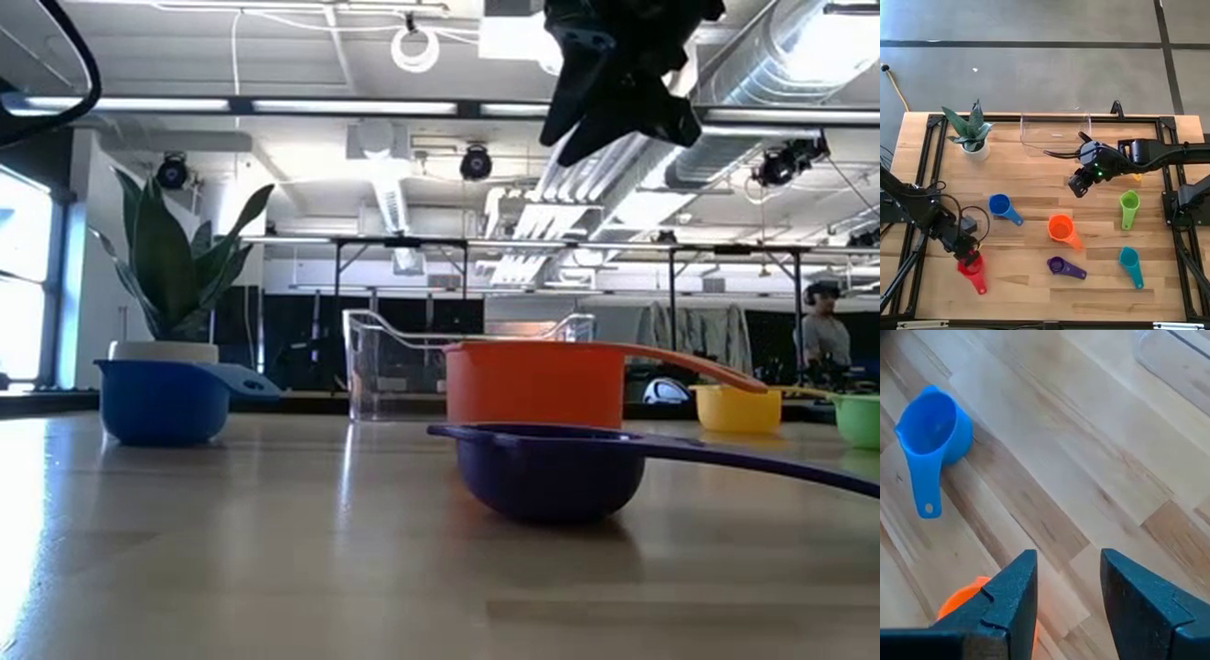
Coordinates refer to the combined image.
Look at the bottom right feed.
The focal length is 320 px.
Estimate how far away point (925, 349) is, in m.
0.433
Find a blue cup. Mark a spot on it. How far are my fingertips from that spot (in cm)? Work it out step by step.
Where the fingertips would meet: pixel (1073, 562), depth ≈ 10.9 cm
Blue cup: pixel (933, 423), depth ≈ 38.9 cm
Ahead = object depth - fingertip depth = 38.9 - 10.9 = 28.0 cm
Right of the fingertips ≈ -14.3 cm
Down from the fingertips ≈ -12.2 cm
Total distance = √(ahead² + right² + down²) = √(28.0² + (-14.3)² + (-12.2)²) = 33.7 cm
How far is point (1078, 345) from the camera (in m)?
0.361
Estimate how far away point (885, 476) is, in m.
0.406
